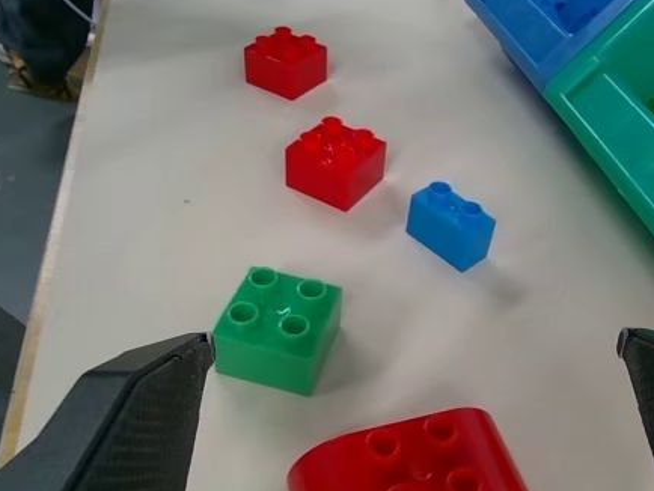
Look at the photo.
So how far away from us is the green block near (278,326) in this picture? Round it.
17 centimeters
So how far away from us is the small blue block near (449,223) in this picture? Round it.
22 centimeters
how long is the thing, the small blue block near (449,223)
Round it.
4 centimeters
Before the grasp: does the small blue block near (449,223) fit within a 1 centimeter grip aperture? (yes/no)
No
